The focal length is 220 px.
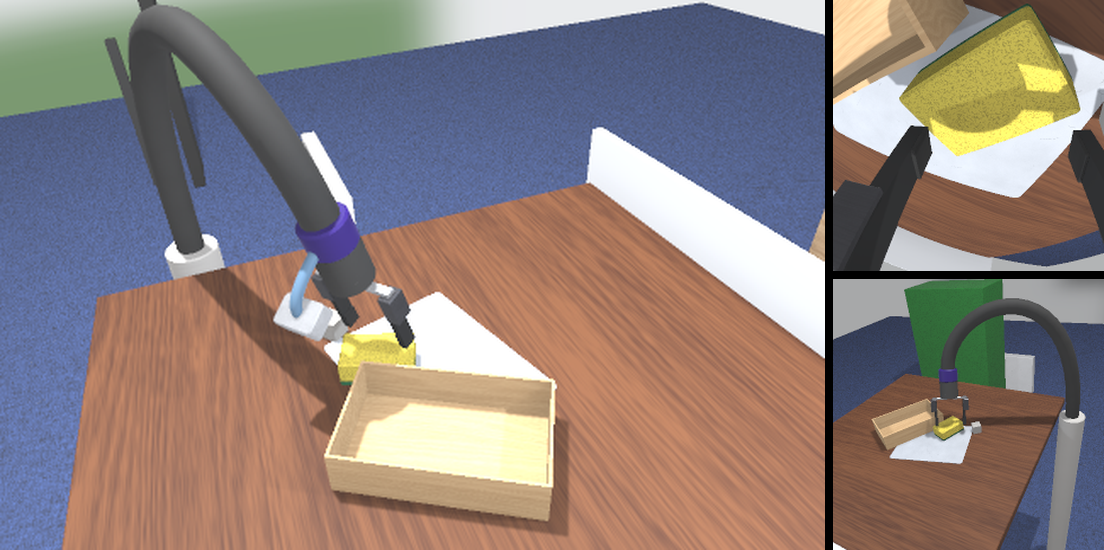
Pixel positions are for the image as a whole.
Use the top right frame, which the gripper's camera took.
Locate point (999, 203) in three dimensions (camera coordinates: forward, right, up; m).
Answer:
(0.297, 0.040, -0.095)

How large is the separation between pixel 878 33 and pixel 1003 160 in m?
0.161

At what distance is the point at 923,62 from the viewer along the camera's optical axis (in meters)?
0.154

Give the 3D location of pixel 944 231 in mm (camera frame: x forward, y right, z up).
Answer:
(464, -57, -216)

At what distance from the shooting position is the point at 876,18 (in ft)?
0.434

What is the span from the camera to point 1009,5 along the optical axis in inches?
4.37

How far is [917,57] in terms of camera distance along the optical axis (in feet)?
0.284

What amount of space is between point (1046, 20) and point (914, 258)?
0.605 meters

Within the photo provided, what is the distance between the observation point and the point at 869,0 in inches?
4.85

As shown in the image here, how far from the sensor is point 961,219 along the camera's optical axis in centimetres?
37.8

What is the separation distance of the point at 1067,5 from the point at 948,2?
7.0 centimetres

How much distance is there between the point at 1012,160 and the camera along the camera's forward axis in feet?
0.708

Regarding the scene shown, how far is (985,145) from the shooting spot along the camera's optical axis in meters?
0.149

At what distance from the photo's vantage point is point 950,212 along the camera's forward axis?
1.187 feet

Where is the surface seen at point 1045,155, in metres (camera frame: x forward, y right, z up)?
(0.201, 0.072, -0.021)
